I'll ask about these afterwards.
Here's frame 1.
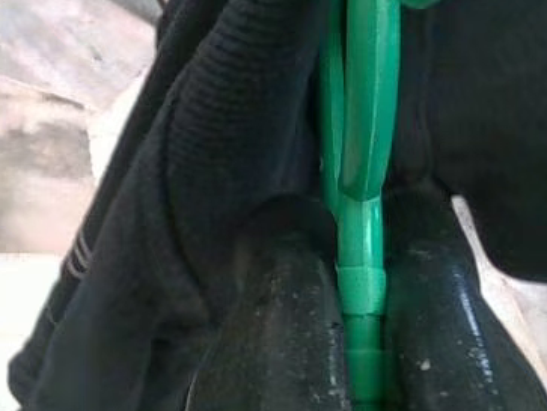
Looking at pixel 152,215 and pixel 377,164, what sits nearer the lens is pixel 377,164.
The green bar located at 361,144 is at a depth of 8.2 centimeters.
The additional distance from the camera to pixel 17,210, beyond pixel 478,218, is 77.2 centimeters.
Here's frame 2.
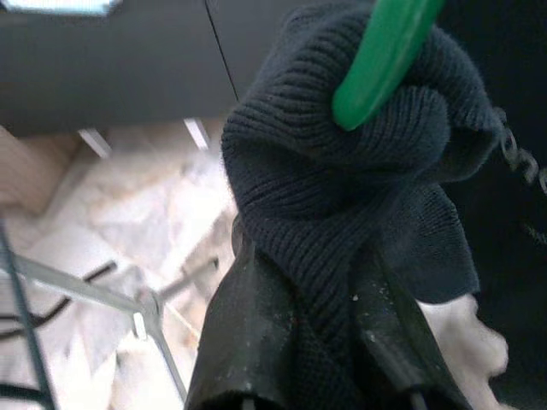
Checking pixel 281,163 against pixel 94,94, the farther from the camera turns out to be pixel 94,94.
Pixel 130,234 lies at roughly 104.2 centimeters from the camera.
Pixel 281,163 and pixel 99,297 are 49.6 centimeters apart.
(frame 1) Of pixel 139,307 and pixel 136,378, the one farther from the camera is pixel 136,378.
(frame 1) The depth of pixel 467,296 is 7.0 centimeters.
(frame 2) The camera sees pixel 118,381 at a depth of 81.7 centimeters.
